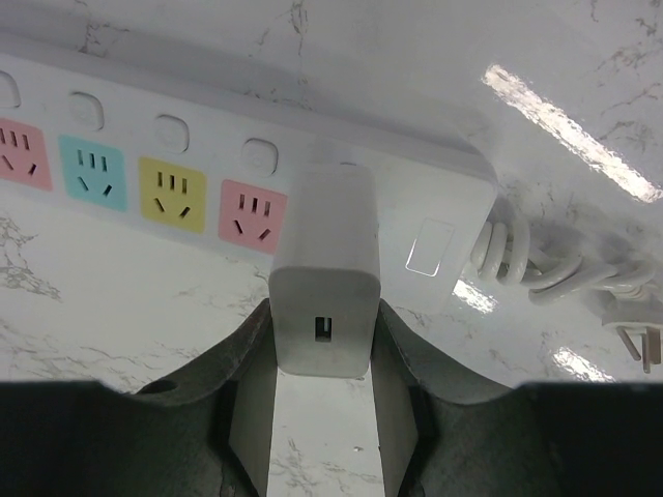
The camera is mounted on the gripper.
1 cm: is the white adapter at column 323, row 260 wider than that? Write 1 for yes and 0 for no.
1
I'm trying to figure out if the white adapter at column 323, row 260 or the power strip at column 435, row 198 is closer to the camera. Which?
the white adapter
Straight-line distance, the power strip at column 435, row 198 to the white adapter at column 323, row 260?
8.1 cm
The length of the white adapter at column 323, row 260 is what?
7.2 cm
